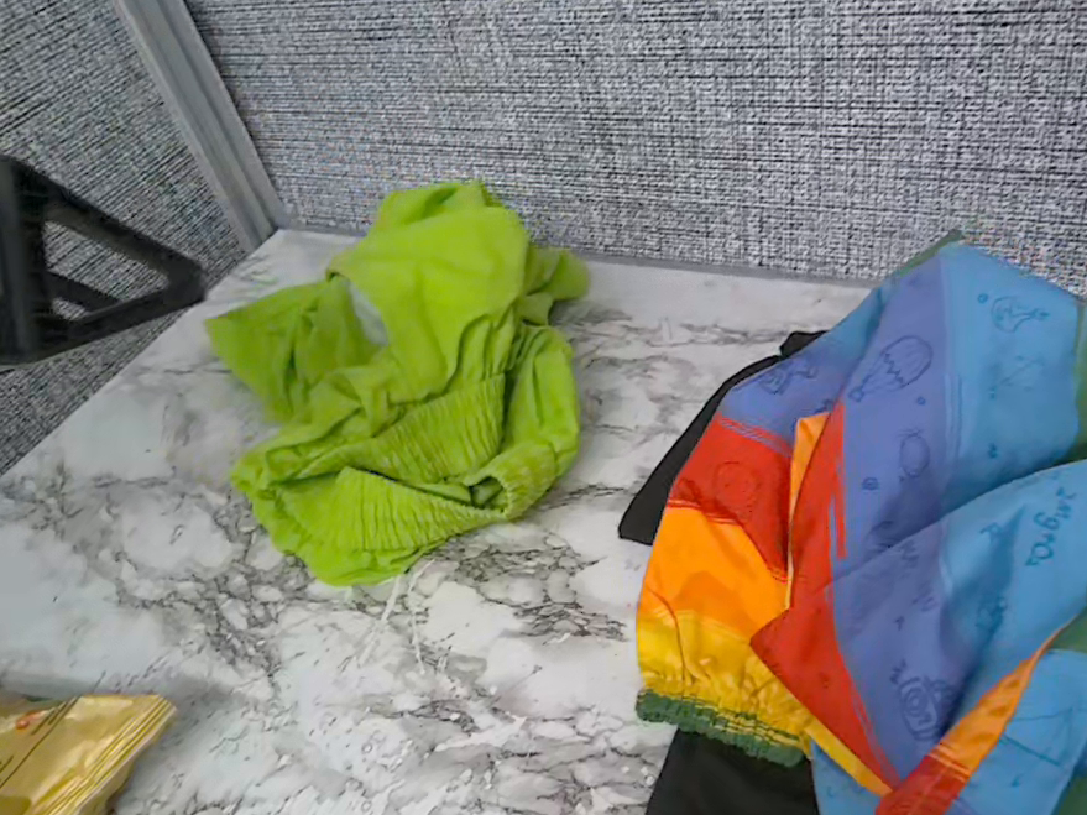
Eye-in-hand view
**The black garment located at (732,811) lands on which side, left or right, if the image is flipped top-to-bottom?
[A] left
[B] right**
[B] right

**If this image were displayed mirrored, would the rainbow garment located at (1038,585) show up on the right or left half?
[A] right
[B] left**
[B] left

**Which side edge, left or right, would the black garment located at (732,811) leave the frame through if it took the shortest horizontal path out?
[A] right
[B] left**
[A] right

